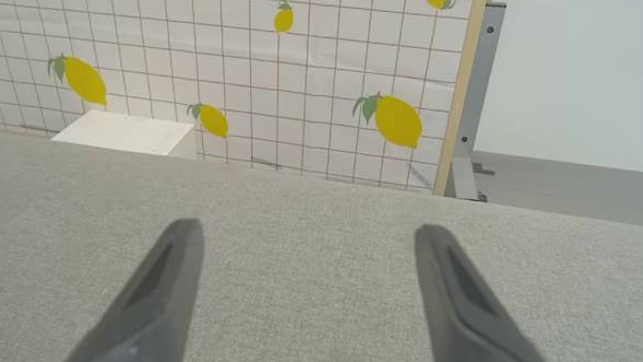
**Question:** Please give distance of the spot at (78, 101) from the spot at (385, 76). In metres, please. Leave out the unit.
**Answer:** 0.603

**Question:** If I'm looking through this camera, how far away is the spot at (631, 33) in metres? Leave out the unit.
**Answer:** 0.979

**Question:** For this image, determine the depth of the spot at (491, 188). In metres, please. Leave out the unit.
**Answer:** 1.159

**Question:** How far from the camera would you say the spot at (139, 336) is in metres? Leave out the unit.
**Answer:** 0.084

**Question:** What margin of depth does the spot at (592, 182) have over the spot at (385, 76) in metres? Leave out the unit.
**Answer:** 0.236

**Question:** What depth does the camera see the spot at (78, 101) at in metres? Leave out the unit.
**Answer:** 1.041

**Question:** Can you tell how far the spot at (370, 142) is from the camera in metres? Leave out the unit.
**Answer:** 0.973

